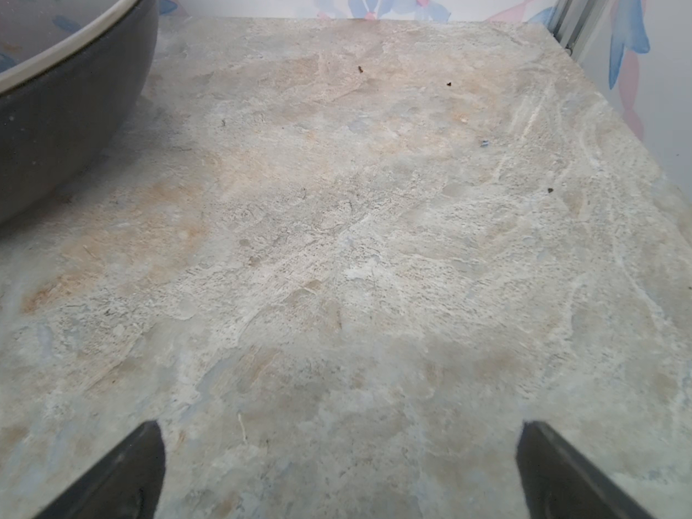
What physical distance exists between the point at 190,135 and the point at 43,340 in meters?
0.145

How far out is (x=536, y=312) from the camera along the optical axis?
0.198 metres

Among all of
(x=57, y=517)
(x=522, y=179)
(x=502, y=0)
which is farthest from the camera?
(x=502, y=0)

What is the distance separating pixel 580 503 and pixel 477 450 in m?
0.094

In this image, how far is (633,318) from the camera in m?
0.199

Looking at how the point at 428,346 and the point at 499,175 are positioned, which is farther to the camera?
the point at 499,175

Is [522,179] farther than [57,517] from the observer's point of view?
Yes

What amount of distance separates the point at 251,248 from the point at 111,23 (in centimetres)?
12.3

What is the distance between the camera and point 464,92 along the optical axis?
311 millimetres

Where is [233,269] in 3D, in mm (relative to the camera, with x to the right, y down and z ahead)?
(-61, 4, 202)

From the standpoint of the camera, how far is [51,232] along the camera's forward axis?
0.678 ft

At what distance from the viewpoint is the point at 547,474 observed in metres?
0.085

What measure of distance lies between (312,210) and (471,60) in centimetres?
23.5

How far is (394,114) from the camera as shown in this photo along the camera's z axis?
0.287 m

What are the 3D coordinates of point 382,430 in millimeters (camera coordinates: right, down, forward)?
(16, 67, 163)

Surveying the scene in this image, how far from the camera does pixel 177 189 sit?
9.04 inches

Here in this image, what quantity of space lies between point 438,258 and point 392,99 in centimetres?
15.0

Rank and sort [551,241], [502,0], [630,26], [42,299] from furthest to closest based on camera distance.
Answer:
[502,0] > [630,26] > [551,241] > [42,299]

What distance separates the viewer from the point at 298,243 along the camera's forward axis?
0.214 m

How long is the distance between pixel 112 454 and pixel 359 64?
0.323 meters

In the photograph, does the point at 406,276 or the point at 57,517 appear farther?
the point at 406,276

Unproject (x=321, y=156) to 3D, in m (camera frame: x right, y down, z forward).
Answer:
(-0.017, -0.067, 0.254)

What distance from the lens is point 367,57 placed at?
0.334 m
